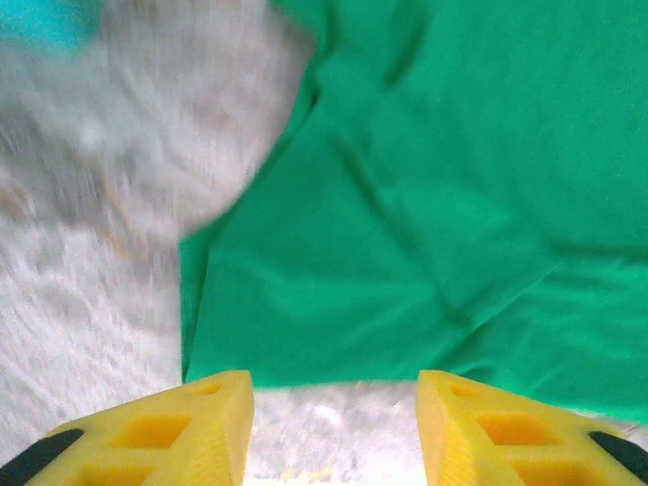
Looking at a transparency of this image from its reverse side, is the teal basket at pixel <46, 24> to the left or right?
Right.
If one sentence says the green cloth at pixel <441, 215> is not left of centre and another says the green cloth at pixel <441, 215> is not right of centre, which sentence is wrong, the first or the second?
The second.
